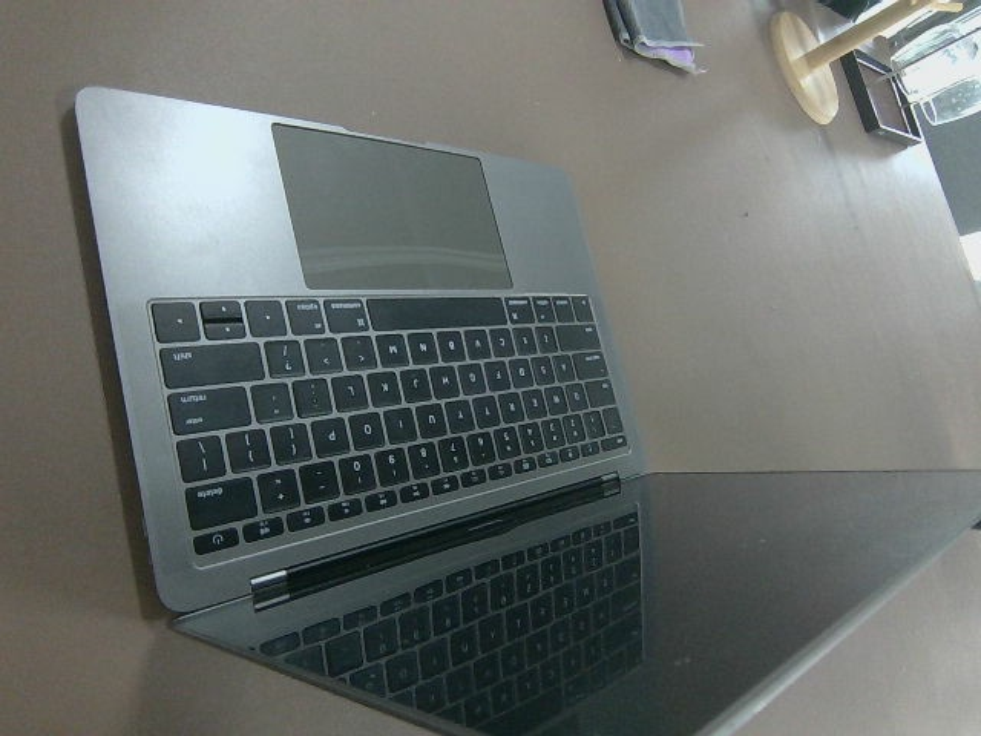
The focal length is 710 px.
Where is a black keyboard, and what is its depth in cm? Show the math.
Pixel: (322, 413)
Edges: (373, 300), (411, 503)
Apparent span = sqrt((411 - 373)^2 + (503 - 300)^2) = 207 px
Actual span: about 10.1 cm
Depth = focal length * actual span / apparent span = 710 * 10.1 / 207 = 34.6 cm
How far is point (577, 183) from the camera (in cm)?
51.3
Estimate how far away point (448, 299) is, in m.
0.39
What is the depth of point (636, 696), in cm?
14.3
